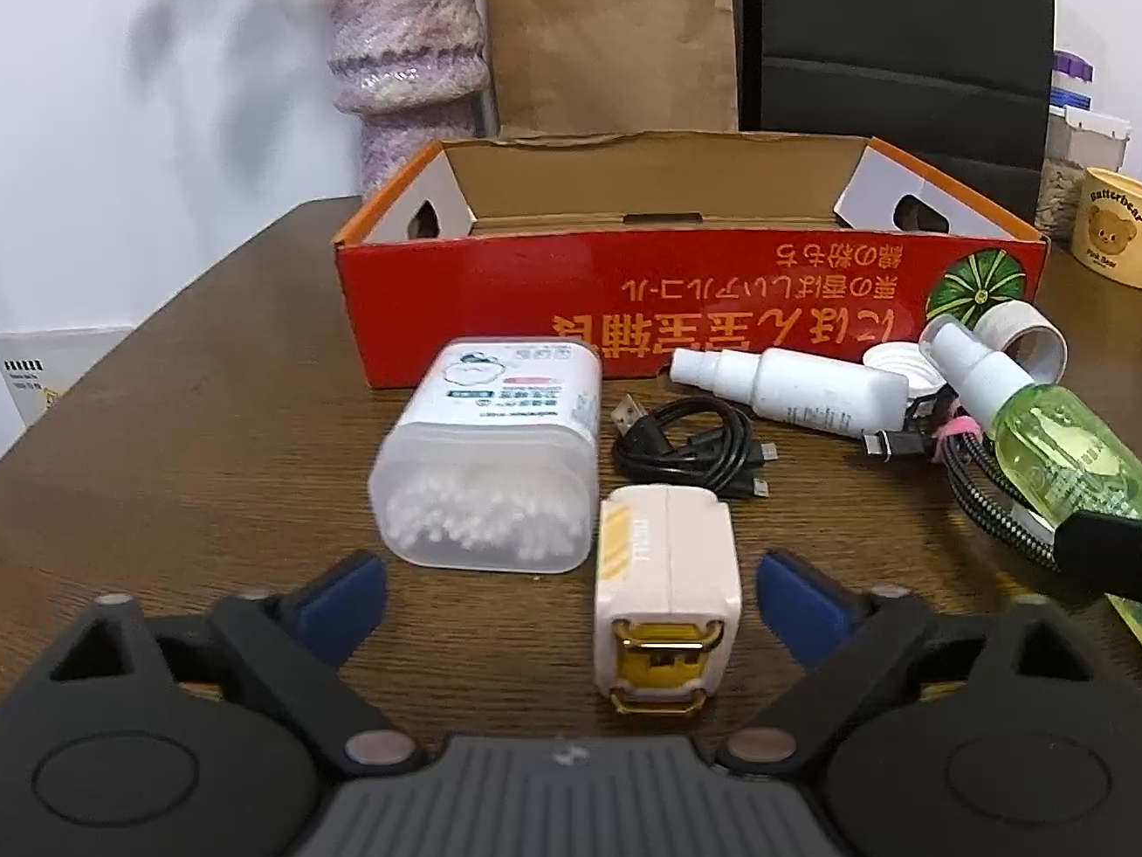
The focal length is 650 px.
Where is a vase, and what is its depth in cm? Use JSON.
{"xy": [409, 67], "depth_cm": 44.4}
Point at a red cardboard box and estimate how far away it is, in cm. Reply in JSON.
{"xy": [647, 245], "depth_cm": 24.9}
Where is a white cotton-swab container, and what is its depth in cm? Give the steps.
Position in the image: (482, 477)
Edges: (379, 451), (596, 457)
Size in pixels = sqrt((596 - 379)^2 + (457 - 451)^2) = 217 px
Physical size: about 6.4 cm
Distance from the camera = focal length * physical size / size in pixels = 650 * 6.4 / 217 = 19.2 cm
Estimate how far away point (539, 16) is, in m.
0.474
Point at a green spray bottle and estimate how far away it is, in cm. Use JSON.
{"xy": [1059, 453], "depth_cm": 13.6}
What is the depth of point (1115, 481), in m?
0.120
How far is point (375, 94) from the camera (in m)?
0.450
